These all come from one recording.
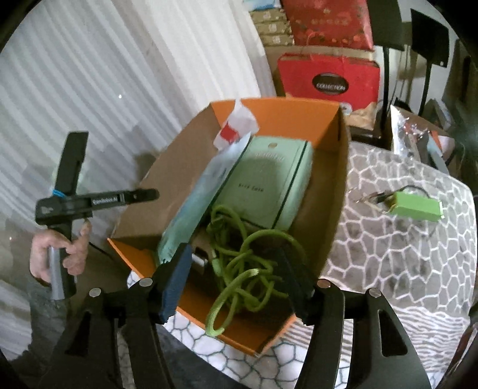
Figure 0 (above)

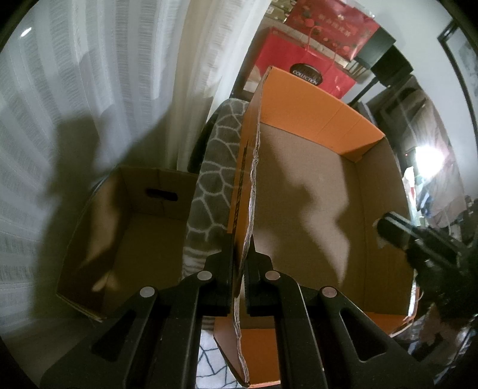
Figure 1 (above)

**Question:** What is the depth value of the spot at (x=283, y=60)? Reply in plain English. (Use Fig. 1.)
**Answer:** It's 43.2 cm away.

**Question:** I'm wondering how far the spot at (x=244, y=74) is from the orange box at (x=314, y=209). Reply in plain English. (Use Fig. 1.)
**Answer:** Somewhere around 51.0 cm.

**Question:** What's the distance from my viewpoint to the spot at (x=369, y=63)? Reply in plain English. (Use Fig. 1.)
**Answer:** Around 47.4 cm.

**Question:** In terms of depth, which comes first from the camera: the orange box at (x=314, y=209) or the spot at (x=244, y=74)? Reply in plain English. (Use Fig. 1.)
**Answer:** The orange box at (x=314, y=209) is closer.

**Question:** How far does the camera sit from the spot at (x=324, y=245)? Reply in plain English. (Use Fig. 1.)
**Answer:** Approximately 22.2 cm.

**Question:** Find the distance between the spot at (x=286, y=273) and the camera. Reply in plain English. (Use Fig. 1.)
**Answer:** Around 19.2 cm.

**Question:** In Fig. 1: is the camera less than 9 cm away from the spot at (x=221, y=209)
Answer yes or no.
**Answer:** No

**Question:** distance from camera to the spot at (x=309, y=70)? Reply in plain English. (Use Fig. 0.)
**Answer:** Around 42.5 cm.

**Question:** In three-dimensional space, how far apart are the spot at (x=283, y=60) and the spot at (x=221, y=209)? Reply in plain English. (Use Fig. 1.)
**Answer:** ~49.6 cm

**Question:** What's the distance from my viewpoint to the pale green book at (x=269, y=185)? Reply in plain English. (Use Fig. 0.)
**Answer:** Close to 18.8 cm.

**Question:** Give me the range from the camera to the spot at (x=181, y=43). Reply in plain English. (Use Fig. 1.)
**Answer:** Depth: 18.1 cm.

